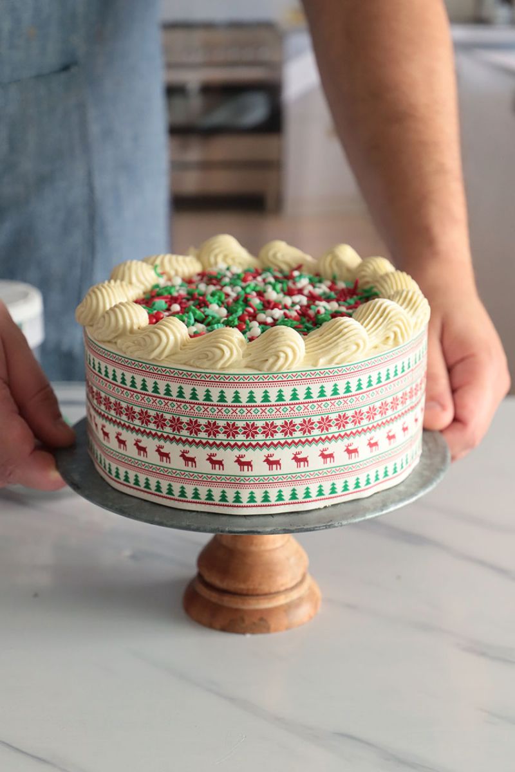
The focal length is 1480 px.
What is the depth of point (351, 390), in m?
0.907
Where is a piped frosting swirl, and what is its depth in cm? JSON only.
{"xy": [213, 350], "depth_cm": 89.1}
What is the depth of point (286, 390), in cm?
89.1
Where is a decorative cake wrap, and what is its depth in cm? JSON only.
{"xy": [253, 378], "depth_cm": 88.7}
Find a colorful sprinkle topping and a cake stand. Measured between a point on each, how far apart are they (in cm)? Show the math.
Colorful sprinkle topping: pixel (252, 300), depth ≈ 98.5 cm
Cake stand: pixel (250, 545), depth ≈ 98.4 cm
Gap in the image plane ≈ 16.4 cm
Depth gap = 98.5 − 98.4 = 0.1 cm
Straight-line distance = √(gap in the image plane² + depth gap²) = √(16.4² + 0.1²) = 16.4 cm
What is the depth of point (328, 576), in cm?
104.2
